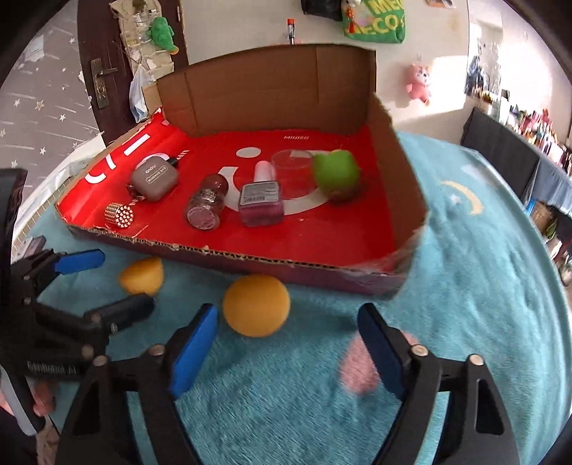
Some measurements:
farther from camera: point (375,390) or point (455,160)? Point (455,160)
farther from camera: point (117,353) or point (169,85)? Point (169,85)
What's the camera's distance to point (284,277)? 12.4 cm
